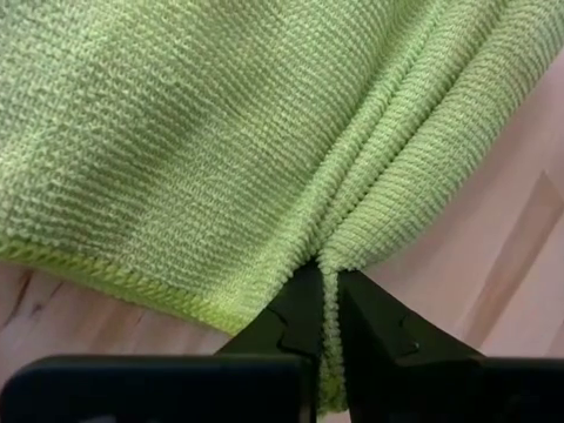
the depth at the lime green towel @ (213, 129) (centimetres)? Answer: The lime green towel @ (213, 129) has a depth from the camera of 9.4 centimetres.
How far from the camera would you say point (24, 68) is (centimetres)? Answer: Measured from the camera, point (24, 68) is 7.6 centimetres away.
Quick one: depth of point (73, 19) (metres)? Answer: Along the camera's viewing axis, point (73, 19) is 0.078 metres out.
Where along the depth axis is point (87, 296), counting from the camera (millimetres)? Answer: Measured from the camera, point (87, 296) is 96 millimetres away.
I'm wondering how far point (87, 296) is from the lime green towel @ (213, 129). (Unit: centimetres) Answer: Taking depth into account, the lime green towel @ (213, 129) and point (87, 296) are 5.2 centimetres apart.
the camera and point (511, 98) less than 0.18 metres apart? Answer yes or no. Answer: Yes.
